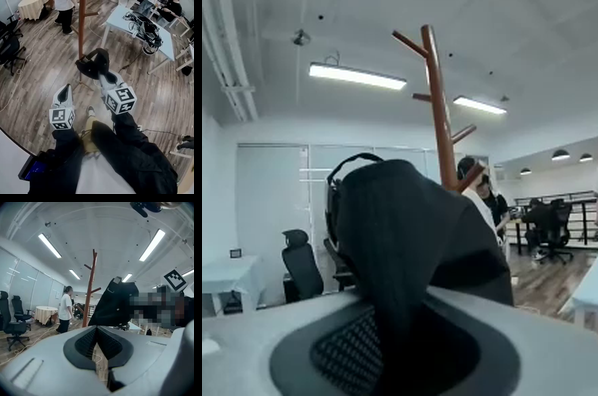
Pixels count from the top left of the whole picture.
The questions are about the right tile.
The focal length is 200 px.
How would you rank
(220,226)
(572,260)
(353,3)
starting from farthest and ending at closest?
(572,260) > (220,226) > (353,3)

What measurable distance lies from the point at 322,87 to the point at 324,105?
319 mm

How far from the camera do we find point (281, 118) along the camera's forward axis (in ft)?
8.828

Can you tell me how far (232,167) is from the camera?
2.409 meters

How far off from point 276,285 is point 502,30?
15.987 feet

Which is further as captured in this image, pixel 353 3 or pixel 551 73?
pixel 551 73

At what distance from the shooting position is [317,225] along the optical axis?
2882 mm

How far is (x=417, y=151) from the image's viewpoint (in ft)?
12.153

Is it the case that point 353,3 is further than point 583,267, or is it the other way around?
point 583,267

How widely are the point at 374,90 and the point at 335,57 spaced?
0.929 m

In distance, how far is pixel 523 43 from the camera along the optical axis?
237.0 centimetres

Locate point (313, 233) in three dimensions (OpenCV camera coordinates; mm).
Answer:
(-1254, 524, 2850)

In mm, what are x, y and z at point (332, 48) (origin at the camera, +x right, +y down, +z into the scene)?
(-986, -2127, 2398)

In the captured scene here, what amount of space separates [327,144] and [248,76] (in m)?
1.585

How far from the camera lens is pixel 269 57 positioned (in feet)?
7.340

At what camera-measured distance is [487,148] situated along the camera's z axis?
14.918 feet

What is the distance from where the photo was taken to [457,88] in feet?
12.108
